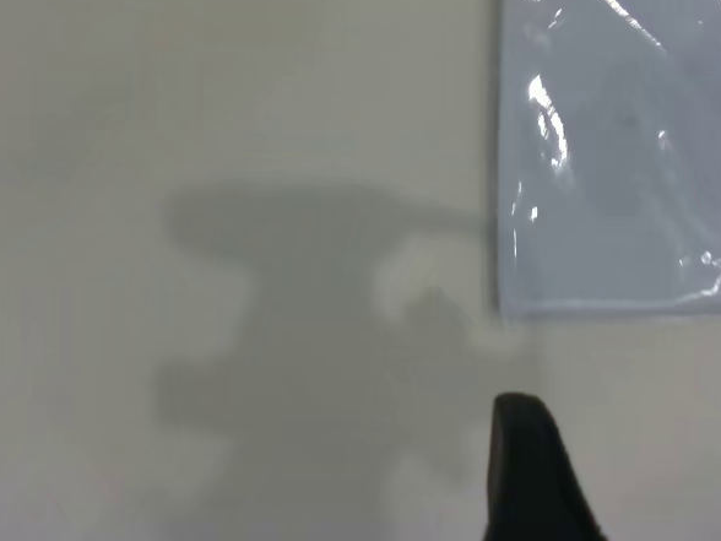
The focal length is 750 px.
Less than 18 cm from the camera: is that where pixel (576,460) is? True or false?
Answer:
false
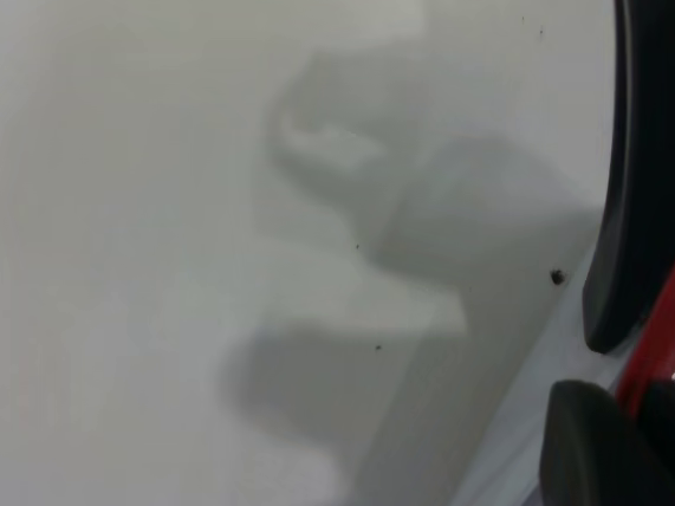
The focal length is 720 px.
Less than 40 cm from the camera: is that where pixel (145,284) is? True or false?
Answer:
true
